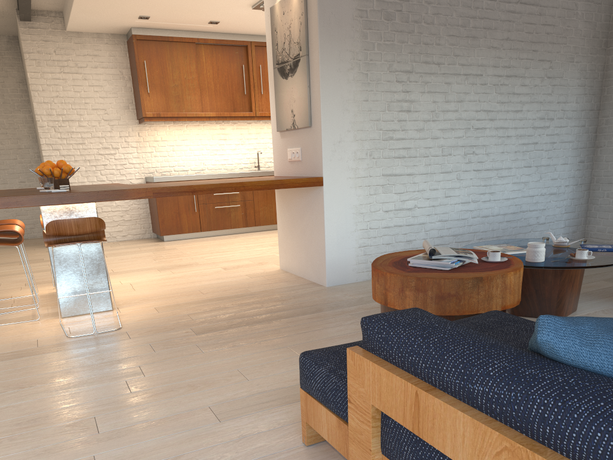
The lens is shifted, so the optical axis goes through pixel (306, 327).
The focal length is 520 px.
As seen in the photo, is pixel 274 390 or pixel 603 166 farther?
pixel 603 166

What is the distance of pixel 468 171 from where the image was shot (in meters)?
4.89

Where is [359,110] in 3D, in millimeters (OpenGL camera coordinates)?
(430, 1758, -4234)

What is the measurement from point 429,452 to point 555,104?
16.8 ft

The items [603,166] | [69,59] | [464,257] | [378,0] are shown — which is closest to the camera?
[464,257]

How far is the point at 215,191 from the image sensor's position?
388 centimetres

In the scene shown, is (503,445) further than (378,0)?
No

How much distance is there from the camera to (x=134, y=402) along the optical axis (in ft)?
8.12

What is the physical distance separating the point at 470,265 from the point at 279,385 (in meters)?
1.29

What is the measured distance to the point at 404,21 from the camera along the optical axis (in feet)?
13.8

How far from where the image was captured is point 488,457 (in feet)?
3.48

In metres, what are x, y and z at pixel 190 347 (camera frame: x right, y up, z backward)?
(-0.71, -0.12, -3.18)

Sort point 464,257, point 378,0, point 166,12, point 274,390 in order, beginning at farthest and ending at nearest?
1. point 166,12
2. point 378,0
3. point 464,257
4. point 274,390

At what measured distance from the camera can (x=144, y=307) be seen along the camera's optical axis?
13.5ft

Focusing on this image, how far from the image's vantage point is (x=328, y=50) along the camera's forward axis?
3.99 m

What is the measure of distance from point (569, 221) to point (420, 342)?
527 cm

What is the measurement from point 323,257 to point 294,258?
0.60m

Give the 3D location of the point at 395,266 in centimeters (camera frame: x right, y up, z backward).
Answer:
(51, 35, -302)

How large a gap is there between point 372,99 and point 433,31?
805 millimetres

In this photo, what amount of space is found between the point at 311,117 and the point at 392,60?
81cm

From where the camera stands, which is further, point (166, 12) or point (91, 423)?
point (166, 12)

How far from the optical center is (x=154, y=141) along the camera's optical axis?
25.4ft

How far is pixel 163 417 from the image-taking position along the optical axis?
90.9 inches
